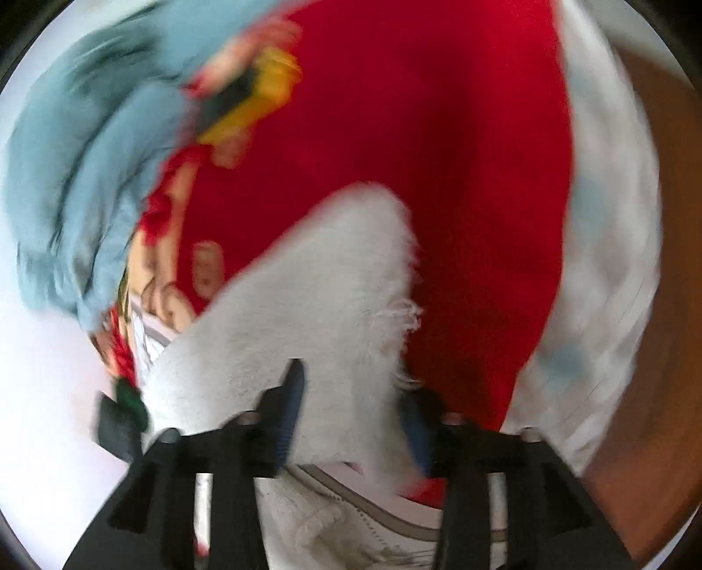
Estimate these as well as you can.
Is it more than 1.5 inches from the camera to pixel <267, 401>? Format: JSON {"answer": true}
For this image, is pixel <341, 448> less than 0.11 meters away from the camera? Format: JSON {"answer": false}
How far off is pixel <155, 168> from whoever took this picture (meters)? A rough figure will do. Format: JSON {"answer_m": 0.34}
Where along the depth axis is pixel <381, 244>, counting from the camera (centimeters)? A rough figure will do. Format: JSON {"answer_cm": 14}
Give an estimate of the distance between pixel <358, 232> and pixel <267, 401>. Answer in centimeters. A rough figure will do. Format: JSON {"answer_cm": 10}
